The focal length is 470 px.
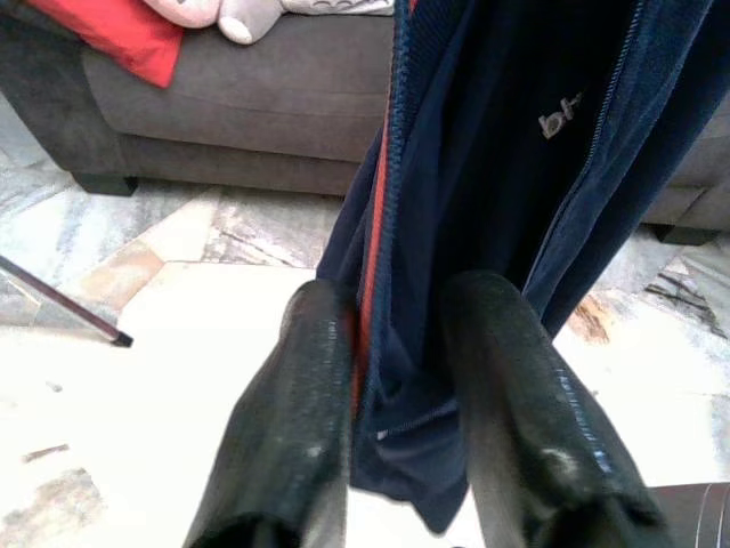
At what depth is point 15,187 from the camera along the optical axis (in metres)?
1.17

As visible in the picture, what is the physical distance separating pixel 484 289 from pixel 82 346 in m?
1.02

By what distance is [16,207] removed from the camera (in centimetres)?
113.1

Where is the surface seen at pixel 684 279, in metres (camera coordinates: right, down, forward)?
(0.820, 0.024, 1.189)

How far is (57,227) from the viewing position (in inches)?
43.27

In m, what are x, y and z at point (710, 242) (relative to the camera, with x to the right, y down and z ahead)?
(0.959, -0.076, 1.289)

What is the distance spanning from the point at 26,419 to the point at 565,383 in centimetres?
101.3

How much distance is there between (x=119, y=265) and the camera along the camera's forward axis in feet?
3.42

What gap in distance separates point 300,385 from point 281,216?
3.821ft

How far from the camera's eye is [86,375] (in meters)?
0.87

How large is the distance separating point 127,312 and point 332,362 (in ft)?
3.40

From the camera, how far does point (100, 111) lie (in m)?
0.97

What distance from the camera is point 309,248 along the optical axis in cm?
113.1

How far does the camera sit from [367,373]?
80 mm

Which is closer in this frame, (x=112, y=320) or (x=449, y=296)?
(x=449, y=296)

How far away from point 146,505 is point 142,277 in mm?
486

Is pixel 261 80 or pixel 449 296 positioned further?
pixel 261 80

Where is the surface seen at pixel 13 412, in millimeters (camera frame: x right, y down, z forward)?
(-638, 256, 815)

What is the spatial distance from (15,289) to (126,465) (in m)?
0.49

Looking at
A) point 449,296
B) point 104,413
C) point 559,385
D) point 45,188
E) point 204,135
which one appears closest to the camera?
point 559,385

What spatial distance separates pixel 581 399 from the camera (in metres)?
0.06

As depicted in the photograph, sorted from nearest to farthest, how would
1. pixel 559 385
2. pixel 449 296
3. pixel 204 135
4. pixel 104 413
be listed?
pixel 559 385 < pixel 449 296 < pixel 104 413 < pixel 204 135

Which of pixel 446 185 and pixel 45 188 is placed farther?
pixel 45 188
